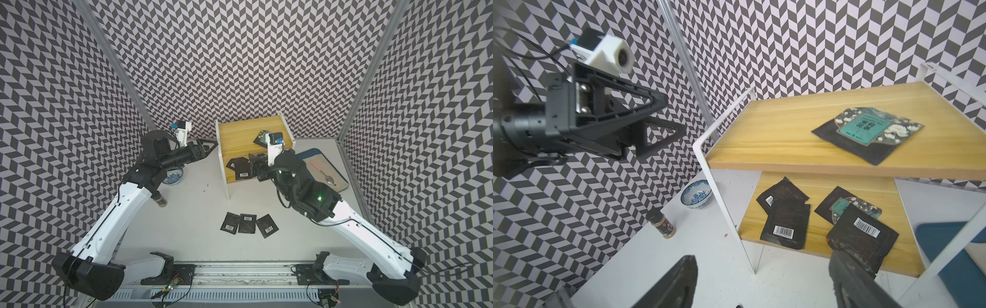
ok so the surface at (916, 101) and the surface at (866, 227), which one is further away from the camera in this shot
surface at (866, 227)
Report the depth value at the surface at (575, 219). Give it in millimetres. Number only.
508
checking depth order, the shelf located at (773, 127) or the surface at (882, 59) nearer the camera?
shelf located at (773, 127)
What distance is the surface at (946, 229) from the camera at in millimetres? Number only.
410
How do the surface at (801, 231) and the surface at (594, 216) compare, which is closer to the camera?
surface at (801, 231)
